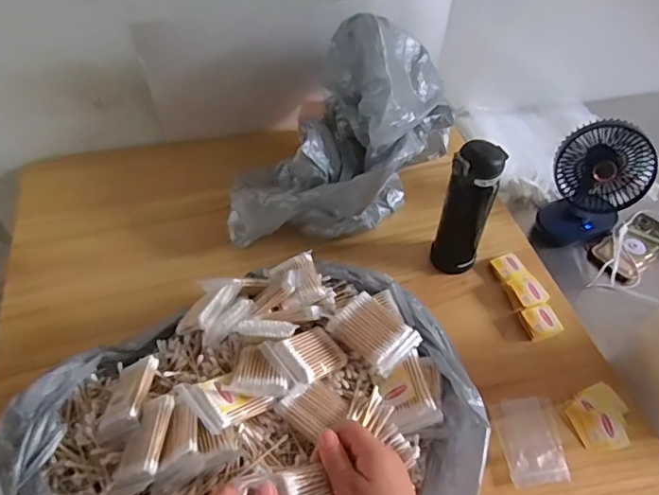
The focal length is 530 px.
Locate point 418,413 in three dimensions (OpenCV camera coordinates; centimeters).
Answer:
(9.2, 17.1, 53.9)

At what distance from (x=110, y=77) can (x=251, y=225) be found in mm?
398

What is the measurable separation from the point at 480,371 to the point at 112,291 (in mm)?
529

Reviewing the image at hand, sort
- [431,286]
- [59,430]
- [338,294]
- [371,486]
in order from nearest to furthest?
[371,486], [59,430], [338,294], [431,286]

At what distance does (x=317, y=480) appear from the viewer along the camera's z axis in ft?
1.408

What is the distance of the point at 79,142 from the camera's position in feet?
3.128

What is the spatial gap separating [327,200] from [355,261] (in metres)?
0.151

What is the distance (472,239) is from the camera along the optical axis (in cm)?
74.7

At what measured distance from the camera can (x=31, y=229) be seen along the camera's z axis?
828mm

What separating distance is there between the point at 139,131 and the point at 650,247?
3.047 ft

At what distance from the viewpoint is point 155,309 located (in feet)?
2.492

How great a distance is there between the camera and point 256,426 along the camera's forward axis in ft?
1.796

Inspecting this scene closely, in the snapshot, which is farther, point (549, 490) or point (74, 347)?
point (74, 347)

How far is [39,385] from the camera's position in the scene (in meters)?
0.522

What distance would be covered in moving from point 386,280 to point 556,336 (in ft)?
0.861

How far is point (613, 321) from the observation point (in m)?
0.825

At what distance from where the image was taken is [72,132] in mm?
938

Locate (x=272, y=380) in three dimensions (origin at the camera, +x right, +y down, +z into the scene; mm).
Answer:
(-56, 133, 530)

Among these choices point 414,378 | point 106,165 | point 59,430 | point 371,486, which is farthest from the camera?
point 106,165

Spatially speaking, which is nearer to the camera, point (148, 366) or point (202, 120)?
point (148, 366)

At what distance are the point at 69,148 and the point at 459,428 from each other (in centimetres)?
80.4

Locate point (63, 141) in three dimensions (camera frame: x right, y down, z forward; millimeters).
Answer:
(-458, -183, 940)

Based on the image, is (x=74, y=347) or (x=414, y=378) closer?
(x=414, y=378)
